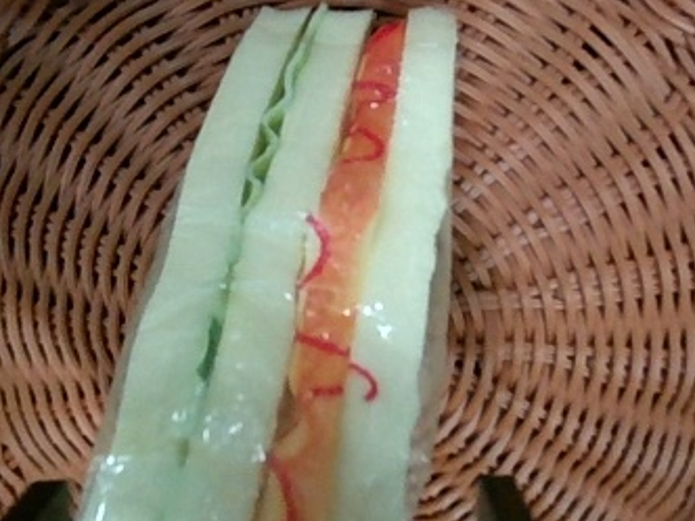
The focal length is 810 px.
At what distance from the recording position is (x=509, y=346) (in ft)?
0.700

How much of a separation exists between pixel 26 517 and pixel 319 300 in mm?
61

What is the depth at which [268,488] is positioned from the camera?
0.412 feet

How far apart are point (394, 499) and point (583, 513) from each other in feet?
0.386

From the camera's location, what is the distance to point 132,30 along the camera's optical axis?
0.664ft

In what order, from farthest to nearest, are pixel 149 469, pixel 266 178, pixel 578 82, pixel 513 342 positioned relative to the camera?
pixel 513 342, pixel 578 82, pixel 266 178, pixel 149 469

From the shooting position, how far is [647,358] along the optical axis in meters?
0.209

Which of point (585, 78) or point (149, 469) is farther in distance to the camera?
point (585, 78)

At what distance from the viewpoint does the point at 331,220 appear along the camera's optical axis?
146 millimetres

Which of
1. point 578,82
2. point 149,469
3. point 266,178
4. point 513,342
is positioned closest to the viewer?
point 149,469

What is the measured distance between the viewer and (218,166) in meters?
0.157

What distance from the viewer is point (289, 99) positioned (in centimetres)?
16.4

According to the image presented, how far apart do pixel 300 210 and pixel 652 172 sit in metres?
0.098

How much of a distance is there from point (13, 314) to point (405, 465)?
139mm

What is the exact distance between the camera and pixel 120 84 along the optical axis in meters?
0.206

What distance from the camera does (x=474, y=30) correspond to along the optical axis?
0.634 ft

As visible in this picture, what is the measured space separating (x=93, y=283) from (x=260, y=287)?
96mm

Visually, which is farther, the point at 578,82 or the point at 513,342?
the point at 513,342

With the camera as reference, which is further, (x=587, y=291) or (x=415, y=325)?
(x=587, y=291)

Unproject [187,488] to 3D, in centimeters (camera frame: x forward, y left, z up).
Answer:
(12.5, 2.4, -3.4)

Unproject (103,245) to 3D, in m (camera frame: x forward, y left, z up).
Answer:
(0.218, 0.064, 0.004)

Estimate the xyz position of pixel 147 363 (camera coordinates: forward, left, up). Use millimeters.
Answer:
(138, 33, -17)
